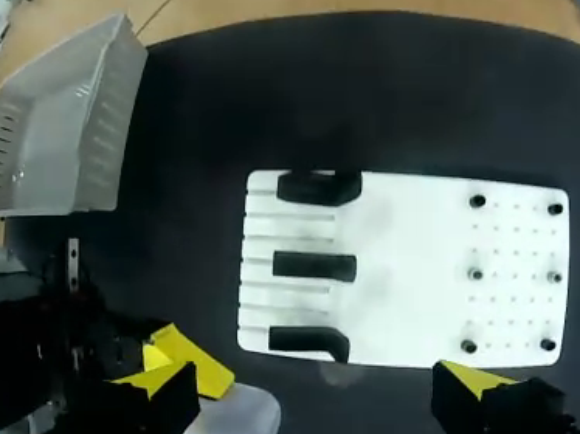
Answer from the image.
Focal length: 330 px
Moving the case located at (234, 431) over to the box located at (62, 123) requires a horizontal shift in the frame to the left.
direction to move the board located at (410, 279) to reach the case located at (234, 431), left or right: left
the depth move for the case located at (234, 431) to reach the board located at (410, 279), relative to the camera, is farther
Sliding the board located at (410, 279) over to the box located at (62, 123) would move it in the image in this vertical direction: up.
